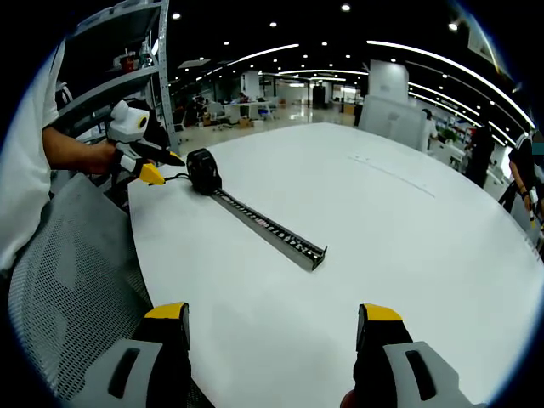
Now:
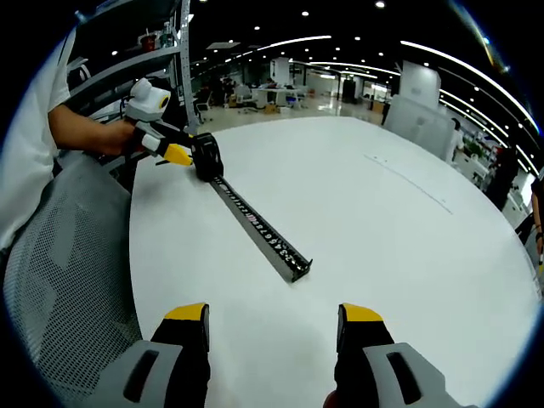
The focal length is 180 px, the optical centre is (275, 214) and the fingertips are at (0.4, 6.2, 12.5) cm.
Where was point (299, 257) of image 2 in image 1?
[313, 247]
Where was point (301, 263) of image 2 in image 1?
[317, 252]
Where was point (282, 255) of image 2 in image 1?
[298, 249]
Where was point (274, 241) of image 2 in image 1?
[288, 238]
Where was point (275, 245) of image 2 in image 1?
[290, 241]
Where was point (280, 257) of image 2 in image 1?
[298, 250]
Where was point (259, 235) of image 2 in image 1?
[273, 236]
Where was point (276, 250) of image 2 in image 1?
[292, 245]
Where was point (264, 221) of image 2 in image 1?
[274, 223]
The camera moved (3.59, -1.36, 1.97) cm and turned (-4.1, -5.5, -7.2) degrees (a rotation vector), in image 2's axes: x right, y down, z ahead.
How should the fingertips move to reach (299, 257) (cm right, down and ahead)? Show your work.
In image 1: (313, 247)
Lens distortion: small
With the camera's turn undone = (313, 247) rotated by (4.1, 5.5, 7.2) degrees = (327, 240)
Shift in x = 327 − 299 = 28 px
Pixels from centre = 327 − 275 = 52 px
Depth = (focal length × move right − pixels from centre × move ahead) ÷ shift = (180 × 3.59 − 52 × 1.97) ÷ 28 = (646.2 − 102.44) ÷ 28 = 543.76 ÷ 28 = 19.4 cm
Right of the camera = (x − centre x) × depth ÷ focal length = (299 − 275) × 19.4 ÷ 180 = 2.6 cm
Down from the camera = (y − centre y) × depth ÷ focal length = (257 − 214) × 19.4 ÷ 180 = 4.6 cm
Offset = (right, down, depth) − fingertips = (2.6, 4.6, 19.4) − (0.4, 6.2, 12.5) = (2.2, -1.6, 6.9) cm
Is that point where the fingertips would close? no
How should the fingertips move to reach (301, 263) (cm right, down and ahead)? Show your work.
In image 1: (317, 252)
Lens distortion: small
With the camera's turn undone = (317, 252) rotated by (4.1, 5.5, 7.2) degrees = (331, 246)
Shift in x = 331 − 301 = 30 px
Pixels from centre = 331 − 275 = 56 px
Depth = (focal length × move right − pixels from centre × move ahead) ÷ shift = (180 × 3.59 − 56 × 1.97) ÷ 30 = (646.2 − 110.32) ÷ 30 = 535.88 ÷ 30 = 17.9 cm
Right of the camera ≈ 2.7 cm
Down from the camera ≈ 5.0 cm
Offset = (right, down, depth) − fingertips = (2.7, 5.0, 17.9) − (0.4, 6.2, 12.5) = (2.3, -1.2, 5.4) cm
Is that point where the fingertips would close? no
